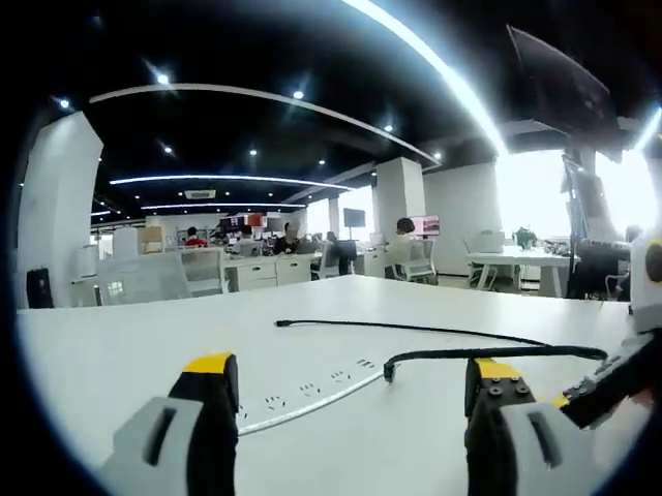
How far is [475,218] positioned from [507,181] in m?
1.234

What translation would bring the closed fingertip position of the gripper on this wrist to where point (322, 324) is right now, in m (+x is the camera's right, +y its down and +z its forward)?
(-0.047, 0.091, 0.293)

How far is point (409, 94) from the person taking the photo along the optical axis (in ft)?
7.552

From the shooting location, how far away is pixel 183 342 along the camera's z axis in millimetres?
288

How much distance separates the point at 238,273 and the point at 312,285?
1412 mm

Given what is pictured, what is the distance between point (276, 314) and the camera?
480mm

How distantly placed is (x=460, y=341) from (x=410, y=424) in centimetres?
19.4

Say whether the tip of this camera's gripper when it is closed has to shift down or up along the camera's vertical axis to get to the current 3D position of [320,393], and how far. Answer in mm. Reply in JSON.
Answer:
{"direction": "down", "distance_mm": 103}

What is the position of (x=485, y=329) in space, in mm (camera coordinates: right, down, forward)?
(251, 137, 321)

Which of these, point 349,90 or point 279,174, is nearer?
point 349,90

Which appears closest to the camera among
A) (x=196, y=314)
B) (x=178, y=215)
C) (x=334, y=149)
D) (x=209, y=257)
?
(x=196, y=314)

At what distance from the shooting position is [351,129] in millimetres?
3265

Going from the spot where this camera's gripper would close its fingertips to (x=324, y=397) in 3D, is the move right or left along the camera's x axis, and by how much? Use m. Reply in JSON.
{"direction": "left", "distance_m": 0.022}

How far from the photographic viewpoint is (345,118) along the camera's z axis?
2657 millimetres

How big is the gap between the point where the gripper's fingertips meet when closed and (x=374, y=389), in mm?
137

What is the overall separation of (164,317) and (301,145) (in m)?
4.020

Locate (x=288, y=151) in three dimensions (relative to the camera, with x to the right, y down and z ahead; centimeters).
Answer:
(-117.4, -203.9, 389.1)

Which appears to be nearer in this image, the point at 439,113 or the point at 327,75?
the point at 327,75

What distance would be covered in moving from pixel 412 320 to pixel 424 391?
0.737 feet

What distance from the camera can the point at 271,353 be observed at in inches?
11.58

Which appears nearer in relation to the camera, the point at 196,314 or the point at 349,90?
the point at 196,314

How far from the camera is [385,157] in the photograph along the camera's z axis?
4485 millimetres

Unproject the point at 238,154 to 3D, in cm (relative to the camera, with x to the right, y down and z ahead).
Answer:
(-216.5, -198.1, 363.2)

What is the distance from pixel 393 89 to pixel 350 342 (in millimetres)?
3041

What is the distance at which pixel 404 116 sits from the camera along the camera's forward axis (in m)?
2.857

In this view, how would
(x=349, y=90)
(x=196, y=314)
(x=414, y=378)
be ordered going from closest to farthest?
1. (x=414, y=378)
2. (x=196, y=314)
3. (x=349, y=90)

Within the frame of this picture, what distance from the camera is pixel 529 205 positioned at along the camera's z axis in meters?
3.268
